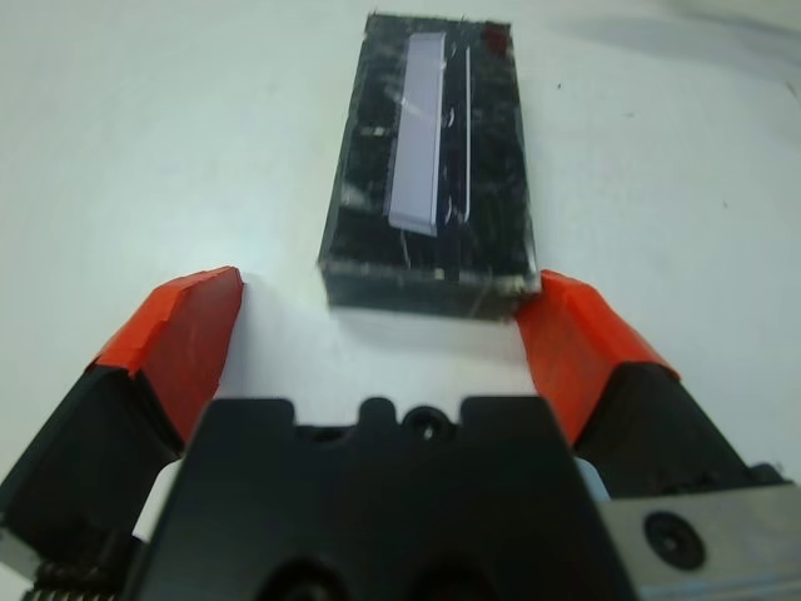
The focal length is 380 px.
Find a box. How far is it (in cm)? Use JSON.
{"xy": [429, 234], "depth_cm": 10.6}
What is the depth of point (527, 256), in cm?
10.4
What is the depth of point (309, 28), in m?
0.178
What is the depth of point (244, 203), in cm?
13.4
